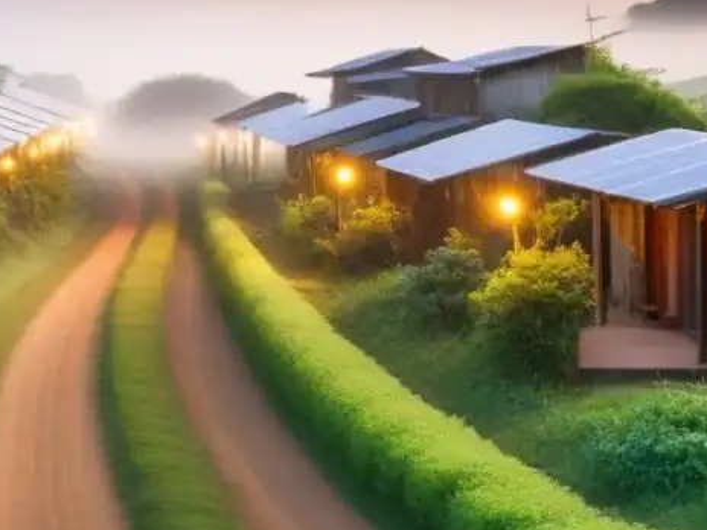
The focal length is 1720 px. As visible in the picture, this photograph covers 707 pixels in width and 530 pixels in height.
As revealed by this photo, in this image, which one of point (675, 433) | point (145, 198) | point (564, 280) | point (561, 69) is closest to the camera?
point (675, 433)

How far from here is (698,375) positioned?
23.7m

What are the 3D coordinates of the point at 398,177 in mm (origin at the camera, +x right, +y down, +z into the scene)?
(1107, -2172, 42736)

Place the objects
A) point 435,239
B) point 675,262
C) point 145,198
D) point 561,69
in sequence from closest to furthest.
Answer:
point 675,262 < point 435,239 < point 561,69 < point 145,198

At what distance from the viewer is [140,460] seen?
20.2 m

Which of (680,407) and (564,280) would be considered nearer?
(680,407)

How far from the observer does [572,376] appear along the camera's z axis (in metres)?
24.0

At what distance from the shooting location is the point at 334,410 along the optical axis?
21.4 metres

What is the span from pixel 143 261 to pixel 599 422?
26193 millimetres

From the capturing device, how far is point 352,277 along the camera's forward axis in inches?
1574

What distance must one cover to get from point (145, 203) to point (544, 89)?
960 inches

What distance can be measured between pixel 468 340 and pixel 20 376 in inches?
282

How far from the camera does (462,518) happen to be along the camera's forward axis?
1616 cm

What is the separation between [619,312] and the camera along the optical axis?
31013 millimetres

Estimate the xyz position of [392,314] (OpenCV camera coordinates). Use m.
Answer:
(0.71, 0.92, 31.87)

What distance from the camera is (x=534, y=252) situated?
1013 inches

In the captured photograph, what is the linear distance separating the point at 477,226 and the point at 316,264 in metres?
7.89

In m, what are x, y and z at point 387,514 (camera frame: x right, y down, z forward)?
(0.36, 2.66, 18.39)

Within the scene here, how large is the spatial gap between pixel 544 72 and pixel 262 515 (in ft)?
110

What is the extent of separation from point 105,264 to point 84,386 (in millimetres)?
19452

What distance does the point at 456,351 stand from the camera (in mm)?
27318

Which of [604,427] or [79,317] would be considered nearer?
[604,427]

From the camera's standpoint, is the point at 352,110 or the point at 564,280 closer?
the point at 564,280
